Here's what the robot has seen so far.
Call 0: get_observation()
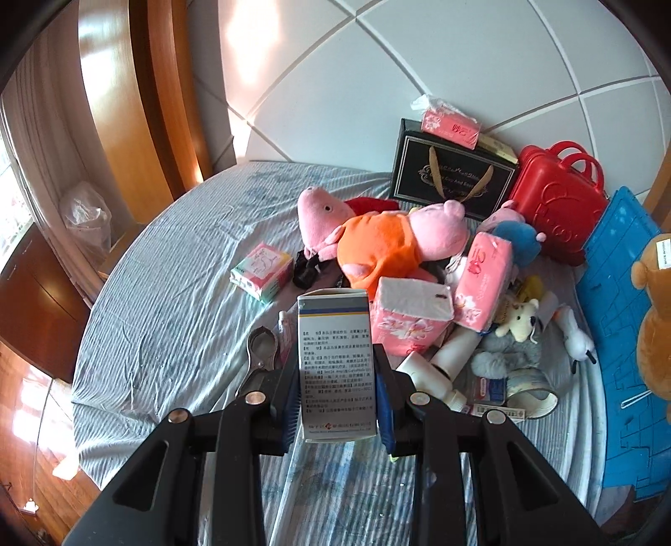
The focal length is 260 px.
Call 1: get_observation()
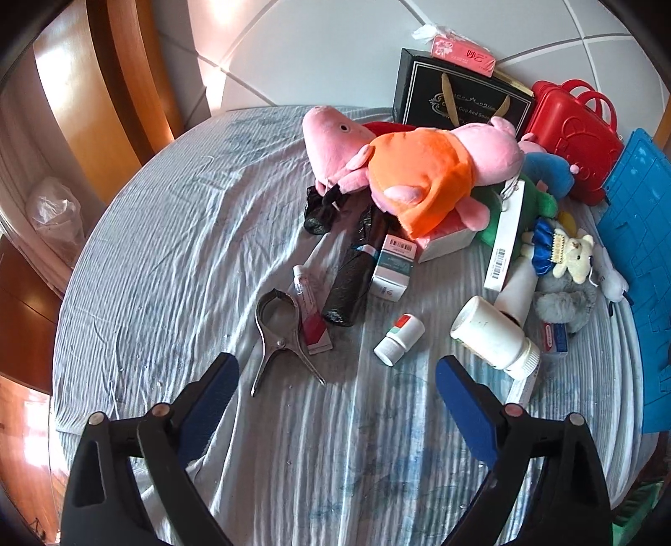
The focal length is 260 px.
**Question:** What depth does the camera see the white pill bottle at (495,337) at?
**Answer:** 21.5 centimeters

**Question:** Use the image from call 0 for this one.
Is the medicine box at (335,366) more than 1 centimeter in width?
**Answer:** Yep

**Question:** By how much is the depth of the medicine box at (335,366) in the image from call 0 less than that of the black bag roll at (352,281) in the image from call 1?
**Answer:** 16.1 centimeters

